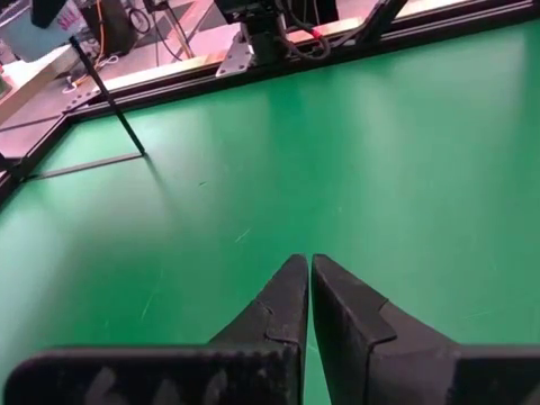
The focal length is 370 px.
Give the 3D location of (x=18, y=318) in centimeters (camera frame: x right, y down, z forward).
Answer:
(-21.9, 10.2, 31.7)

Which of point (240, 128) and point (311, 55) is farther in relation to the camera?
point (311, 55)

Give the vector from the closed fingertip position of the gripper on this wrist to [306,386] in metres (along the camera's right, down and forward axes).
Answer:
(0.009, 0.087, 0.100)

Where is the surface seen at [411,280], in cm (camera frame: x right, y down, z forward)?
(9.3, 5.2, 23.8)

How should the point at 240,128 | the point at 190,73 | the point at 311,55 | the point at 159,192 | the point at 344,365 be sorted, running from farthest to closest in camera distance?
the point at 190,73 → the point at 311,55 → the point at 240,128 → the point at 159,192 → the point at 344,365

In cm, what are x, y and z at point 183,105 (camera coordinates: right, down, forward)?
(-12.9, -14.6, 55.1)

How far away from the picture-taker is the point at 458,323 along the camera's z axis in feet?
0.688

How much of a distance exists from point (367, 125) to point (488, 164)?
0.414ft

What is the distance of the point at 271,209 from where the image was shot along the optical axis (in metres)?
0.327

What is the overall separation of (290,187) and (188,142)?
0.595ft

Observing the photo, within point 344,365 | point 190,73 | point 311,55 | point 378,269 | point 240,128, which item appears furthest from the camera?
point 190,73

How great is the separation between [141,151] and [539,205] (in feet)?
1.385

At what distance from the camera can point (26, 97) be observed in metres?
0.315

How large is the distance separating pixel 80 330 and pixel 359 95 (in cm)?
37.1

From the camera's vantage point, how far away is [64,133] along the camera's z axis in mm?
611

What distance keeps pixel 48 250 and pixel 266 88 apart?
1.102 feet

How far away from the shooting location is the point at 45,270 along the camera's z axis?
35.6 cm

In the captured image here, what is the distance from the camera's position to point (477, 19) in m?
0.448

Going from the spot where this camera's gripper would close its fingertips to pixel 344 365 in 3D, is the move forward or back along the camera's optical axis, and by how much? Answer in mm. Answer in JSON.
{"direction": "back", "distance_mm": 40}

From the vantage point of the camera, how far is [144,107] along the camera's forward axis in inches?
23.06

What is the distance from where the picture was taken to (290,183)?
34.5cm

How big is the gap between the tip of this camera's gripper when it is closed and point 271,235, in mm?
195

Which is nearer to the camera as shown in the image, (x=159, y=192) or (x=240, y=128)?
(x=159, y=192)

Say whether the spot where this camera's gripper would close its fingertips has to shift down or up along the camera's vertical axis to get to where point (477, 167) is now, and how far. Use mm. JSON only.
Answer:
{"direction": "up", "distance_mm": 49}

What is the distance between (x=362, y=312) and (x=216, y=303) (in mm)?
217

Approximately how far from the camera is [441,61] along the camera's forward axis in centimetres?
43.1
